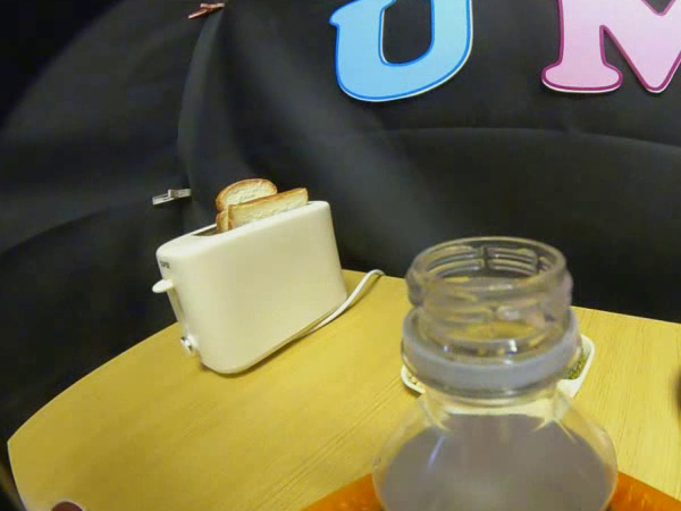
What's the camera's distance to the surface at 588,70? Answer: ~37.1 centimeters
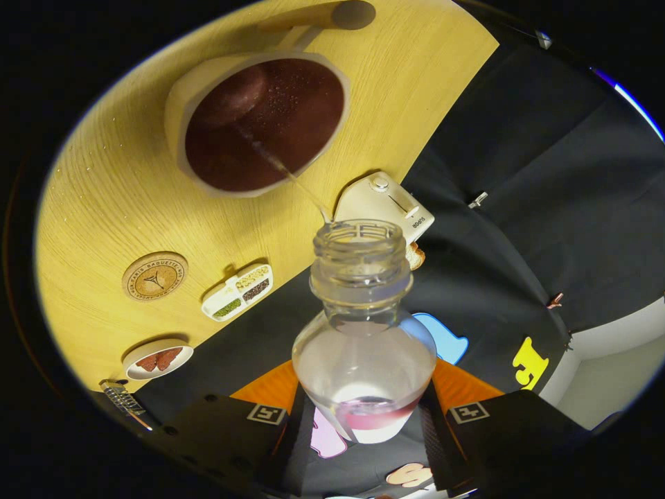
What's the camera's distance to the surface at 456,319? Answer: ~71.7 centimeters
